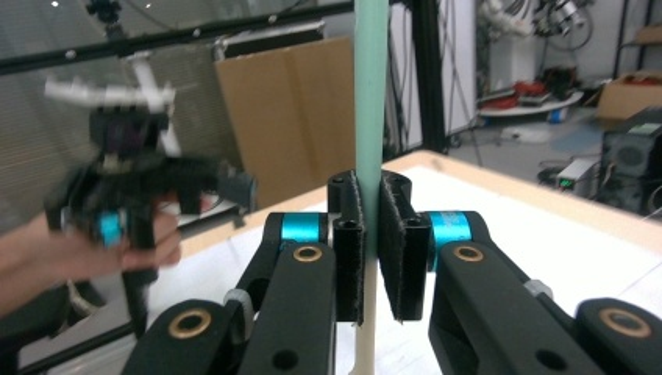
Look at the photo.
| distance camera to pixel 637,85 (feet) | 6.9 |
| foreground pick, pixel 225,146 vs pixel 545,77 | pixel 225,146 |
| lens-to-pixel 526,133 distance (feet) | 8.1 |
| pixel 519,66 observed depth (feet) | 9.1 |
